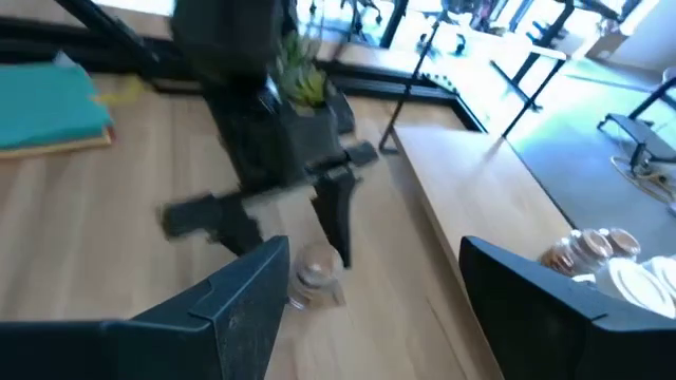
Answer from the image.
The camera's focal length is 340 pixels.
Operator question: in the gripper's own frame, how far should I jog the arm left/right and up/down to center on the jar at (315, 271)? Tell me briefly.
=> It's 0.036m to the left and 0.103m down.
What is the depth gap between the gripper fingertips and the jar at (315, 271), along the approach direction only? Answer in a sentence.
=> For the fingertips to be even with the jar at (315, 271), the arm must advance 0.142m.
